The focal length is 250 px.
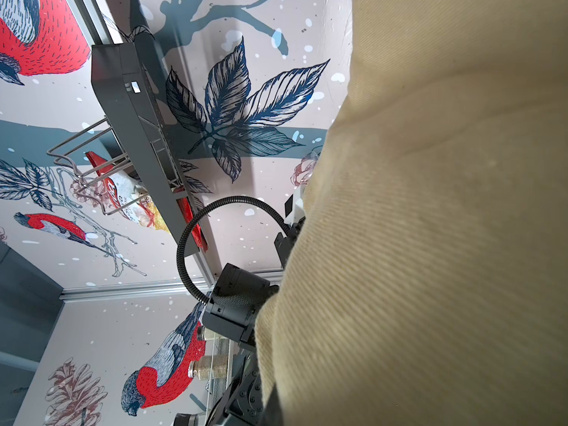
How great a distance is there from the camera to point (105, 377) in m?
0.898

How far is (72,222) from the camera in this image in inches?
31.45

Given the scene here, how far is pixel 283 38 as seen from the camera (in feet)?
1.554

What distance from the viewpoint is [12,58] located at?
494 mm

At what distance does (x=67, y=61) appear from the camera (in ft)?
1.639

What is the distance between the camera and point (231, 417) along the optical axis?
280mm

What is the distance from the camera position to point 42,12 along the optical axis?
44.6 centimetres

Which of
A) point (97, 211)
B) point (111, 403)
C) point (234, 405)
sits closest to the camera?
point (234, 405)

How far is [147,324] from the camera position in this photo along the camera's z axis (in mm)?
990

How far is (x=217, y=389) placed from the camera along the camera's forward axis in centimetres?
79.6

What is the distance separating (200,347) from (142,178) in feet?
2.289

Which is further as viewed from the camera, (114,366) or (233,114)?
(114,366)

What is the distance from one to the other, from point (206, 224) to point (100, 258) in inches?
15.29

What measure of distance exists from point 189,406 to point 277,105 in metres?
0.882

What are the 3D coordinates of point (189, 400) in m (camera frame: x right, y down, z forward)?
(-0.297, 0.558, 0.850)

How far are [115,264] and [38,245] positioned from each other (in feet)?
0.657

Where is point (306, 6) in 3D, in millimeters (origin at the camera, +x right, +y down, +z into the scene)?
(40, -329, 436)

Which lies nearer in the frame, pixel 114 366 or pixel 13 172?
pixel 13 172

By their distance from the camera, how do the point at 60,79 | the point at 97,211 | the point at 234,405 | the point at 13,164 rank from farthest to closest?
the point at 97,211
the point at 13,164
the point at 60,79
the point at 234,405

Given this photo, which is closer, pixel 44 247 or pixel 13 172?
pixel 13 172

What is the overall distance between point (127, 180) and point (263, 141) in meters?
0.298

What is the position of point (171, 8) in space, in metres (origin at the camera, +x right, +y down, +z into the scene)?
(-0.183, -0.315, 0.446)

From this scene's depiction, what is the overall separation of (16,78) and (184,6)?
1.107ft
